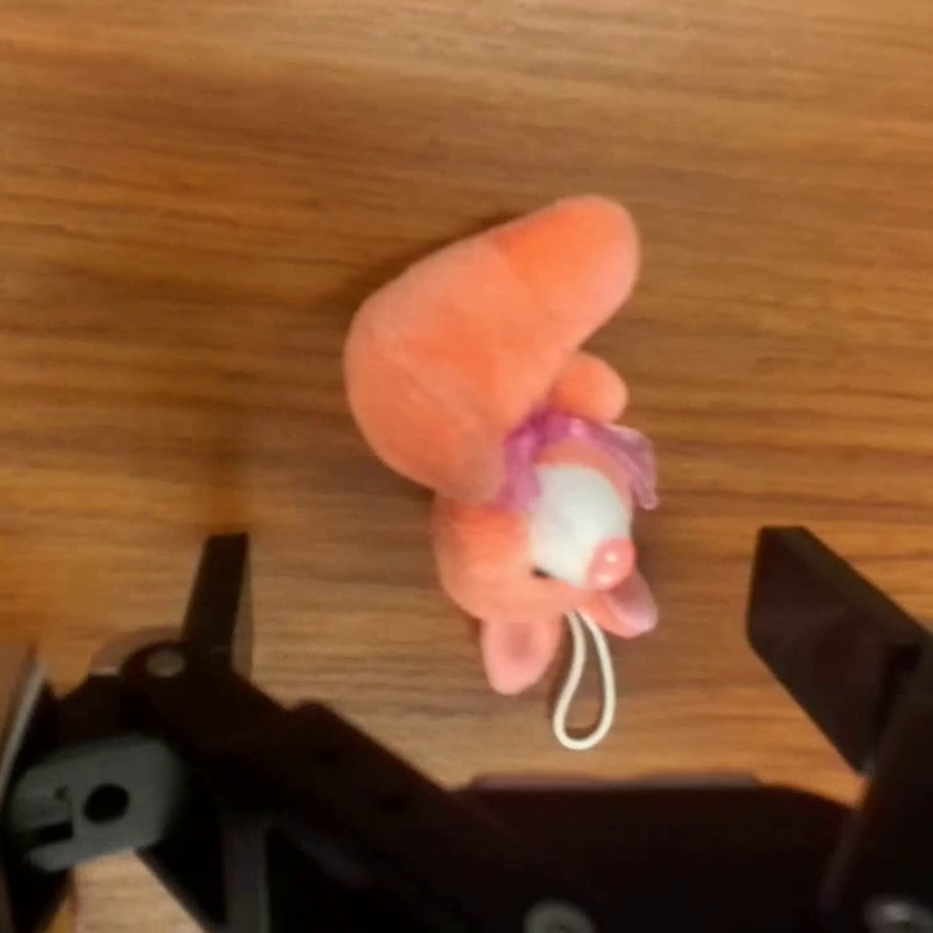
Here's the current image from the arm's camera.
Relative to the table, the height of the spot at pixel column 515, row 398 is 1.9 centimeters.
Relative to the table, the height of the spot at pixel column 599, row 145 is 0.0 centimeters.
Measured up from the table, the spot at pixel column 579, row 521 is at 2.3 centimeters.
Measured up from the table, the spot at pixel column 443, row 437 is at 2.0 centimeters.
